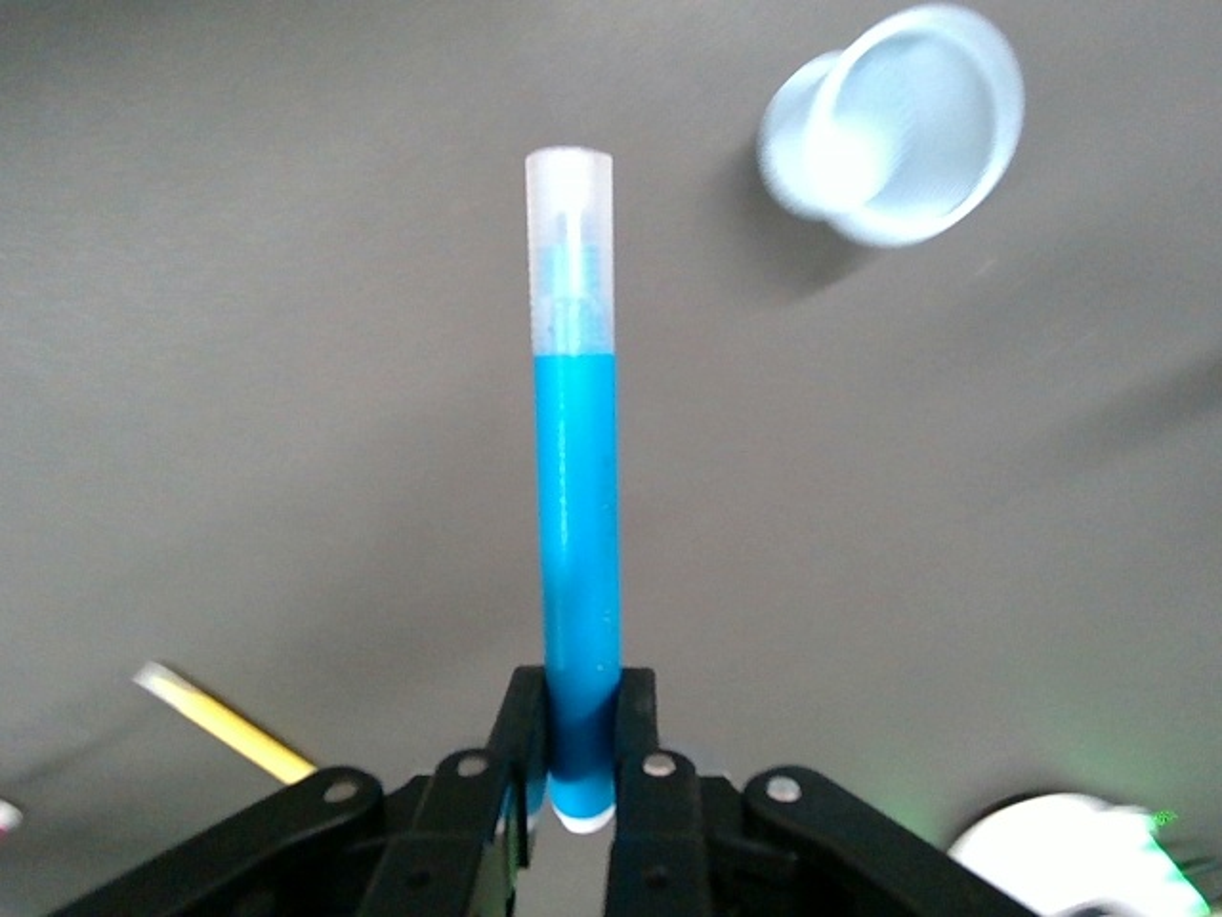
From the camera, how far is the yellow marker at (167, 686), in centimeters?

47.9 centimeters.

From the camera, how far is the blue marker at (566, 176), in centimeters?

13.0 centimeters.

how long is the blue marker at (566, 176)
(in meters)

0.134 meters.

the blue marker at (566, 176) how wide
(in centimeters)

1.4 centimeters.

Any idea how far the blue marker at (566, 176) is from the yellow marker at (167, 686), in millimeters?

492 millimeters.

